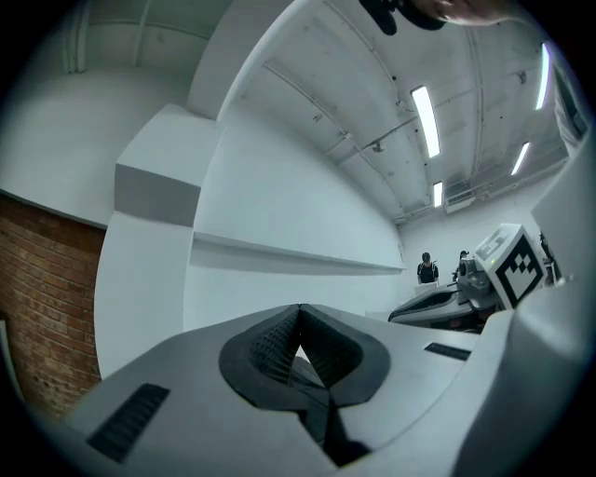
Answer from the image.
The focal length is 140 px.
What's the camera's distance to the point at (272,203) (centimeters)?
Close to 105.4 cm.

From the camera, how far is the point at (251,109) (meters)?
Roughly 1.262 m.

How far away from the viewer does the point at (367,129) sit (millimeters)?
Close to 1806 mm.

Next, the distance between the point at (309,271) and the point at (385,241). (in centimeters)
Looks like 243.2 cm.

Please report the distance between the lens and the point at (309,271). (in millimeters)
Somewhere near 1303 mm.

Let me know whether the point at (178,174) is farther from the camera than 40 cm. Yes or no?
Yes.

